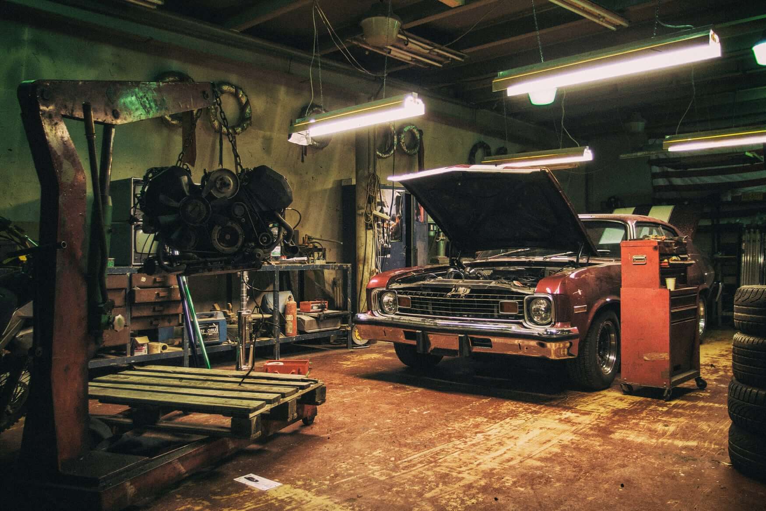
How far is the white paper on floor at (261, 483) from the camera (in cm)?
292.0
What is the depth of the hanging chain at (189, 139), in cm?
339.1
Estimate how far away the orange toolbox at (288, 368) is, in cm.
476.6
